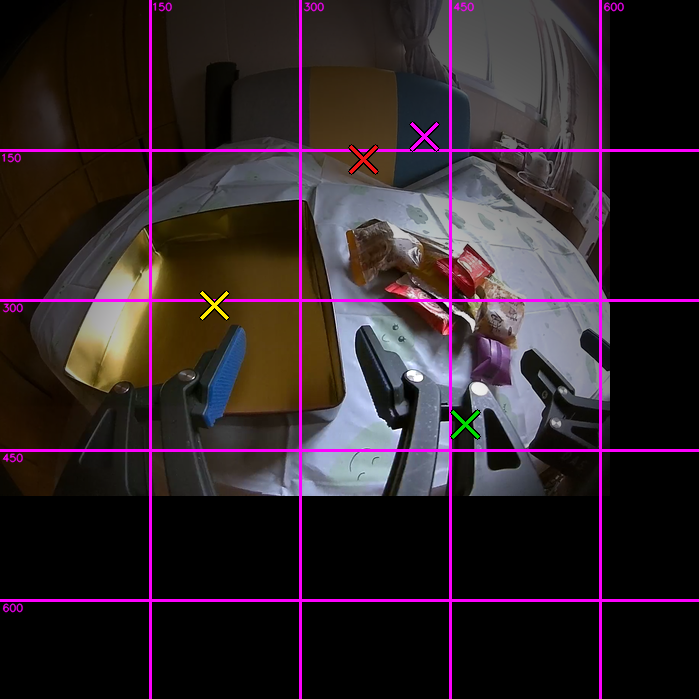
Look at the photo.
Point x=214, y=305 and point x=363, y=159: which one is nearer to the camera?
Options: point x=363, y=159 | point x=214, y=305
point x=214, y=305
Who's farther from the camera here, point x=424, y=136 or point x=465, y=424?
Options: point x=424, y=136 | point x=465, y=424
point x=424, y=136
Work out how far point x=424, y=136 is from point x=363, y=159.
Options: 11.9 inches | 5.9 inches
11.9 inches
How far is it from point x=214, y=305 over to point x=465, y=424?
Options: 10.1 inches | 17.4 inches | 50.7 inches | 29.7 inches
10.1 inches
